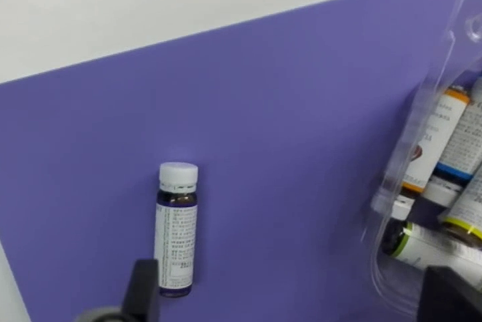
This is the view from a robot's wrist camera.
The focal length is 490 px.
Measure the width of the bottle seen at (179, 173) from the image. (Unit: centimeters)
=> I'd estimate 2.4 centimeters.
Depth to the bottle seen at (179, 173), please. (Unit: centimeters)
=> Looks like 27.4 centimeters.
